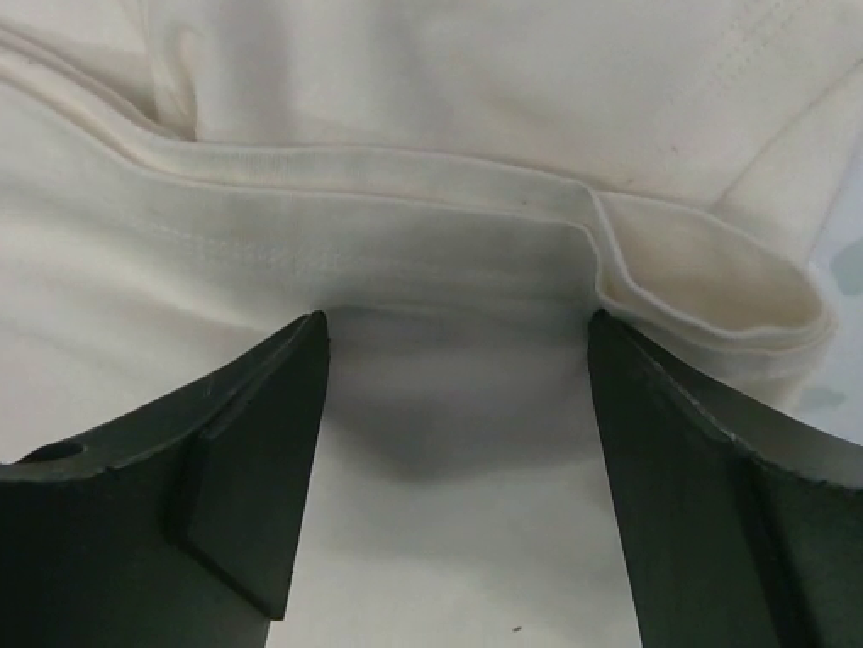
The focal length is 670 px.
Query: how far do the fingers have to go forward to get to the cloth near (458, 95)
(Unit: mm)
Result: 33
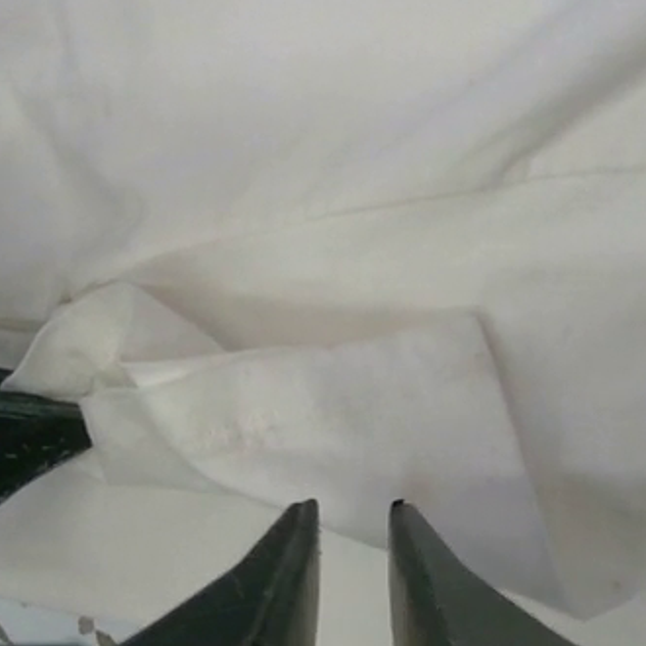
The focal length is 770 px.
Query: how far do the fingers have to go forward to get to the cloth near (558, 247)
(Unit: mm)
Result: 71
